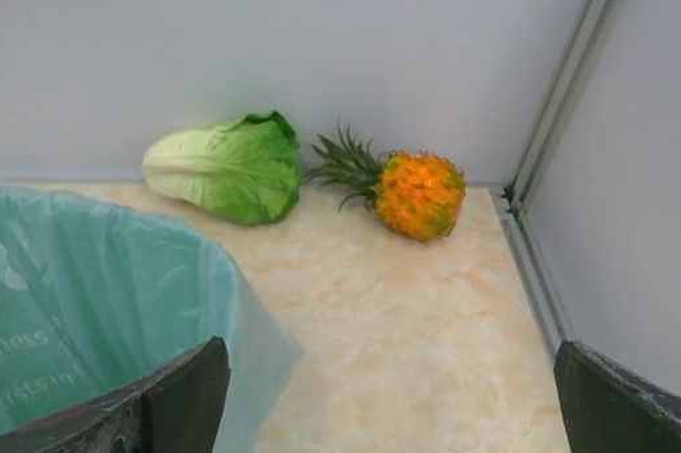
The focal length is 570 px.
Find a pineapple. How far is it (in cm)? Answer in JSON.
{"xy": [407, 185], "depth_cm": 64.4}
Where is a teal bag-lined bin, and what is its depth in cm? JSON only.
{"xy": [30, 293], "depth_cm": 35.4}
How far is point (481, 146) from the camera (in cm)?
77.0
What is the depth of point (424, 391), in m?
0.58
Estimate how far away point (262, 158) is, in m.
0.64
